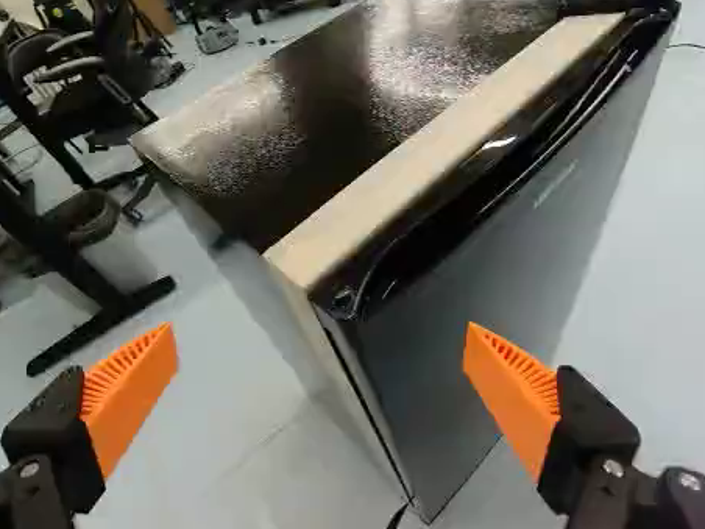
Roughly how far is the point at (504, 97) from the door located at (503, 272) in the actual scene (meters)? Answer in a sentence. In the real scene, the point at (504, 97) and the door located at (503, 272) are separated by 0.148 metres, point to point.
How far back from the lens is the door located at (503, 272) (meters)? Answer in a sentence. Seen from the camera, the door located at (503, 272) lies at a depth of 0.343 metres.
Depth reading at the point at (60, 181) (meters)? Answer in a sentence. The point at (60, 181) is at a depth of 2.247 metres.
Let me know the depth of the point at (643, 16). I need it in meters. Answer in a sentence. From the look of it, the point at (643, 16) is 0.366 metres from the camera.
Quick one: the point at (195, 120) or the point at (60, 258), which is farther out from the camera? Answer in a sentence. Of the point at (60, 258) and the point at (195, 120), the one with the larger depth is the point at (60, 258).
Length of the straight line joining the point at (460, 376) and the point at (195, 120) (meters)? Answer in a sentence. The distance of the point at (460, 376) from the point at (195, 120) is about 0.421 metres.
